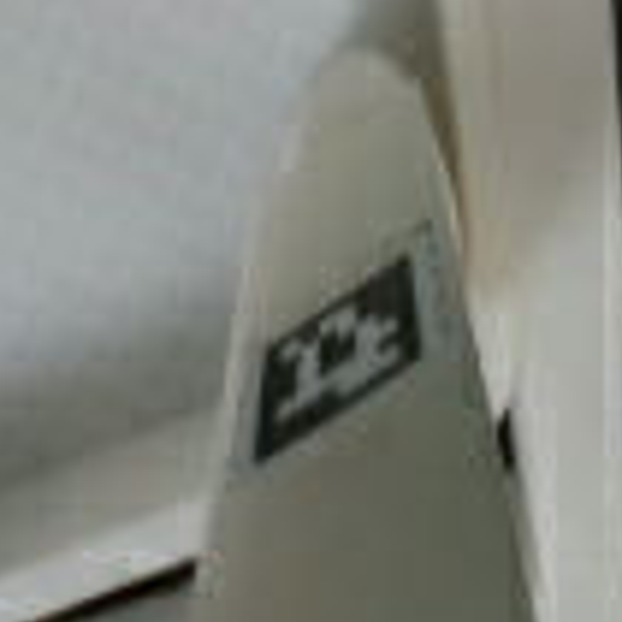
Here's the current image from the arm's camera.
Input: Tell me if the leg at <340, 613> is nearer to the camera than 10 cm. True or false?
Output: true
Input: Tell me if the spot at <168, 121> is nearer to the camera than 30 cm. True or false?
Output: true
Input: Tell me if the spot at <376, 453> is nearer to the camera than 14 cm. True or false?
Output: true
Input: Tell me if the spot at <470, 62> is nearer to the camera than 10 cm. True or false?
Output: false
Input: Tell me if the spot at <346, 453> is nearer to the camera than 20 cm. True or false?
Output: true
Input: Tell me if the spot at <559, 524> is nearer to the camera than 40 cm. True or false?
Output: true
